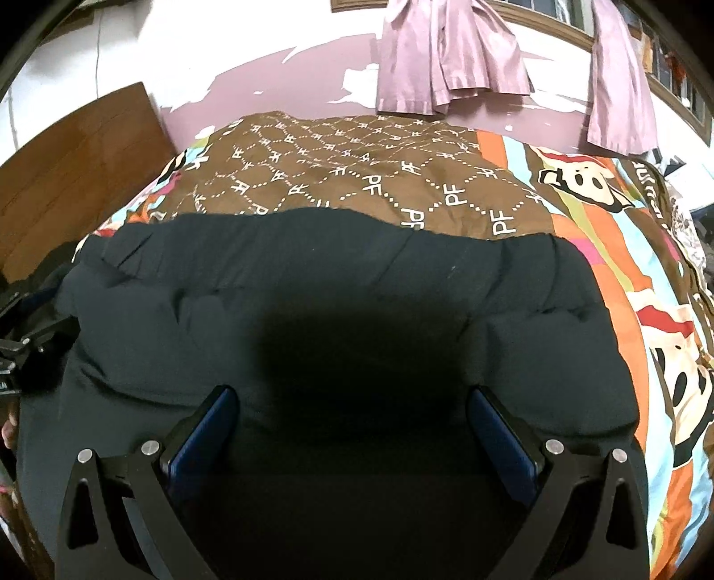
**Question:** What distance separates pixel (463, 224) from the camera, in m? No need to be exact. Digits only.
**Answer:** 0.27

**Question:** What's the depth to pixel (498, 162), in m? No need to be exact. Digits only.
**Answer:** 0.50

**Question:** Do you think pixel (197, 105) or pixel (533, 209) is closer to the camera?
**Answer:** pixel (533, 209)

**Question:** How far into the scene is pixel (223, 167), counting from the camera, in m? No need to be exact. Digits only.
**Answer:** 0.53

